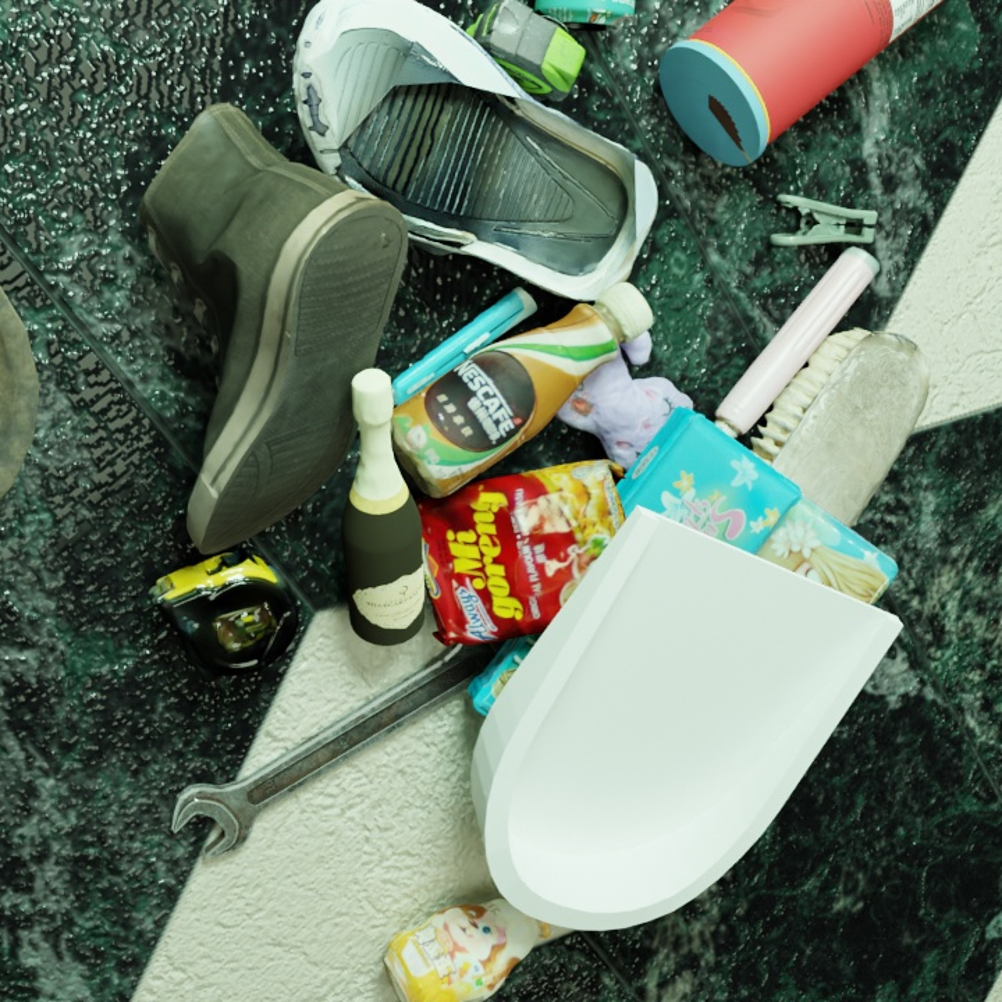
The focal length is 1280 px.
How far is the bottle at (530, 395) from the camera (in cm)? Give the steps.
Opposite edges: (399, 464), (645, 300)
Physical size across the view ~ 17.2 cm
Apparent size = sqrt((645 - 399)**2 + (464 - 300)**2) = 296 px
Depth = focal length * physical size / apparent size = 1280 * 17.2 / 296 = 74.4 cm
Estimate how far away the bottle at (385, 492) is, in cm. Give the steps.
Opposite edges: (371, 368), (390, 645)
Physical size across the view ~ 15.3 cm
Apparent size = sqrt((390 - 371)**2 + (645 - 368)**2) = 278 px
Depth = focal length * physical size / apparent size = 1280 * 15.3 / 278 = 70.4 cm
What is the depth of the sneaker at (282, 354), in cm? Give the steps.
Opposite edges: (211, 105), (276, 522)
Physical size across the view ~ 22.2 cm
Apparent size = sqrt((276 - 211)**2 + (522 - 105)**2) = 422 px
Depth = focal length * physical size / apparent size = 1280 * 22.2 / 422 = 67.3 cm
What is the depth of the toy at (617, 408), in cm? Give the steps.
Opposite edges: (557, 417), (648, 330)
Physical size across the view ~ 7.8 cm
Apparent size = sqrt((648 - 557)**2 + (417 - 330)**2) = 126 px
Depth = focal length * physical size / apparent size = 1280 * 7.8 / 126 = 79.2 cm
